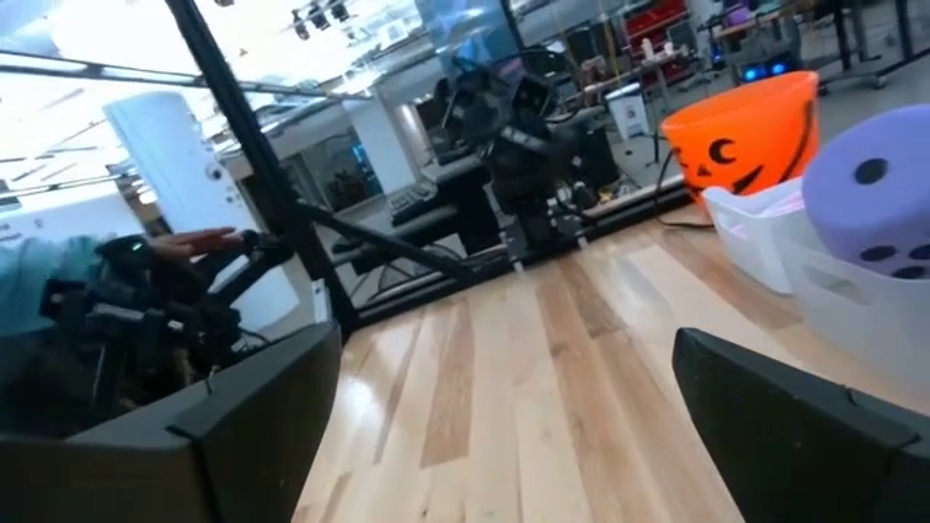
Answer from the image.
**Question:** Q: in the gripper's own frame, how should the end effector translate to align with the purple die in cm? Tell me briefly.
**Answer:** Shift 23.7 cm to the right and 0.5 cm up.

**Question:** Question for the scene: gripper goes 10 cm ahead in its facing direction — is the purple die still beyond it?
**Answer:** yes

